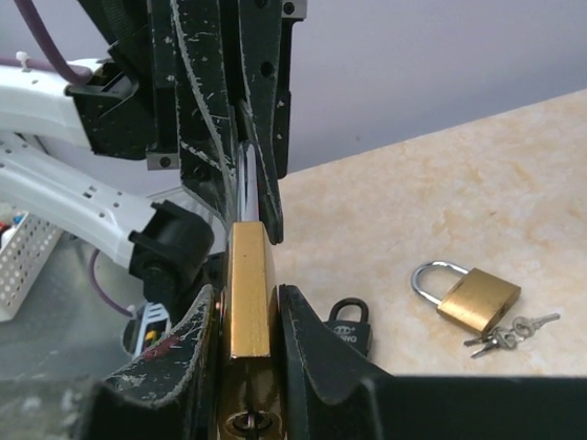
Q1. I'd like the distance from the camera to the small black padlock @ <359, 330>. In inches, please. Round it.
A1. Depth: 18 in.

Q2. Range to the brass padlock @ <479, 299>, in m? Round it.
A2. Around 0.44 m.

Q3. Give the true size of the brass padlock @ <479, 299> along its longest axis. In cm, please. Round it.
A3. 11 cm, roughly.

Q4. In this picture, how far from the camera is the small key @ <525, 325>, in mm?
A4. The camera is 419 mm from the small key @ <525, 325>.

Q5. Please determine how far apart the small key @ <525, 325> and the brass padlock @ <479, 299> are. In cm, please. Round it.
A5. They're about 5 cm apart.

